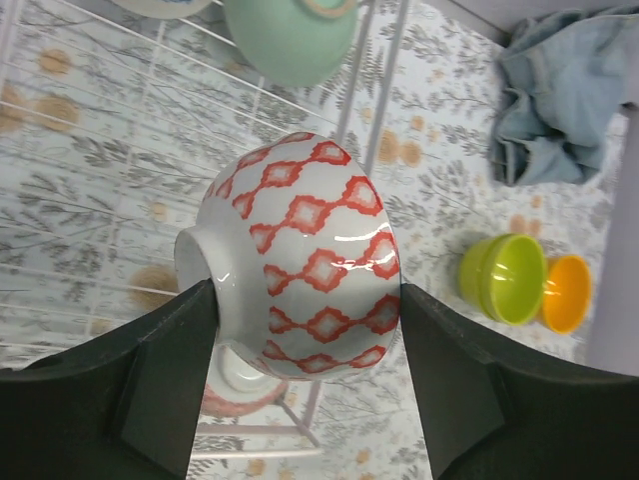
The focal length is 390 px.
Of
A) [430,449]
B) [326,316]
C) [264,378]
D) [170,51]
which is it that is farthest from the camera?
[170,51]

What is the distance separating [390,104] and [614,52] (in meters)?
0.351

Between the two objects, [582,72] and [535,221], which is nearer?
[582,72]

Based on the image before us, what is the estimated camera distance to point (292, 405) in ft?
1.385

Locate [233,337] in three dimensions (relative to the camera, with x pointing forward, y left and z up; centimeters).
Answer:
(14.7, 3.0, -3.5)

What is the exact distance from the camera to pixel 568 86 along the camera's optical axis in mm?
484

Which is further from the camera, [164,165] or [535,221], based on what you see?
[535,221]

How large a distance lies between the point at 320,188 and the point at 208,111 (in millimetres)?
264

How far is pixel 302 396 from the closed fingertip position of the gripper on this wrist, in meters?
0.314

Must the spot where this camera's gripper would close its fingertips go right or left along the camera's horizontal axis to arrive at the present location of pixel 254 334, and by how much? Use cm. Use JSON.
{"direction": "left", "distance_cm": 1.9}

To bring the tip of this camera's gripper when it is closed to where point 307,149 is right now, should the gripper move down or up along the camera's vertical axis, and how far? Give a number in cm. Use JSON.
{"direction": "up", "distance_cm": 5.2}

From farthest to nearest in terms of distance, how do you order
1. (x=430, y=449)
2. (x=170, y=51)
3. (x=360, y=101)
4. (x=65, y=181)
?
(x=360, y=101) → (x=170, y=51) → (x=65, y=181) → (x=430, y=449)

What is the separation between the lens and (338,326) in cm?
13.2

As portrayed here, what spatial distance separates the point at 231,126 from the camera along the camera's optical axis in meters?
0.367

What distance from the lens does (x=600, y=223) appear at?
26.22 inches

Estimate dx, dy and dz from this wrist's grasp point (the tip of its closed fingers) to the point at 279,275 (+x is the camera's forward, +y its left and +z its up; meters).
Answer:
(-0.020, 0.009, 0.008)

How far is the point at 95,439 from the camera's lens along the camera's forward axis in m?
0.067

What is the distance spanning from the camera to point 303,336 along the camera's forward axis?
0.134 meters

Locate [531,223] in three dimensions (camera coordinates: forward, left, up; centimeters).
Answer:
(58.0, -32.8, 3.0)

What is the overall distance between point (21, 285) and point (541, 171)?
605 millimetres

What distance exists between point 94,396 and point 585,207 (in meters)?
0.761

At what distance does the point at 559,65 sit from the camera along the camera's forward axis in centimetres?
47.5

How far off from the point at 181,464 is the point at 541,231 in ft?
2.053

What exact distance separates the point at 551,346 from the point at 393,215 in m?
0.392

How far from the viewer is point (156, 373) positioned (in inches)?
3.60

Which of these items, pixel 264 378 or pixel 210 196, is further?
pixel 264 378

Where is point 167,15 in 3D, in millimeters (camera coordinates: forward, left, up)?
(288, 107, 169)
